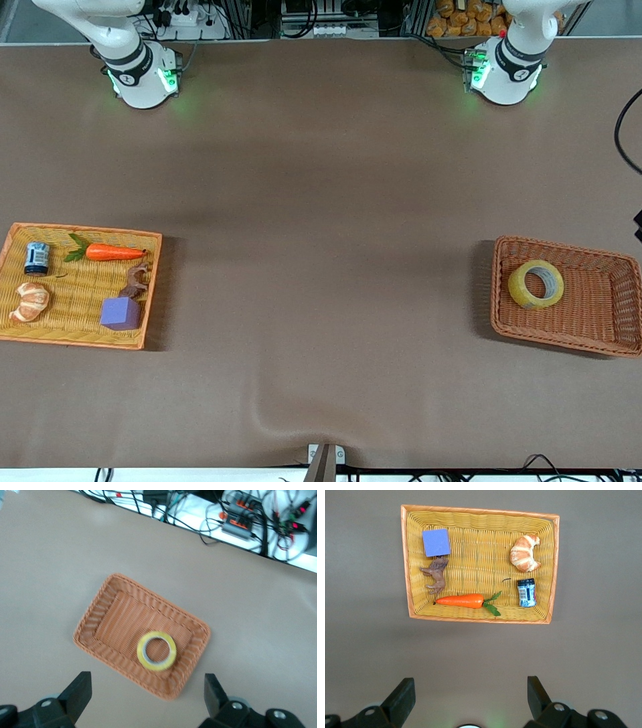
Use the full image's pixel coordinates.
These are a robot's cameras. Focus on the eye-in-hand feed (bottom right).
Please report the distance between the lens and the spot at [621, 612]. 59.7 cm
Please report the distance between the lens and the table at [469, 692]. 63.7 cm
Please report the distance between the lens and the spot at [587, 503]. 52.5 cm
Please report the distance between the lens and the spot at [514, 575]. 56.3 cm
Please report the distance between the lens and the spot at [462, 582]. 55.9 cm
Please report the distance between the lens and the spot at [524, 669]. 62.7 cm
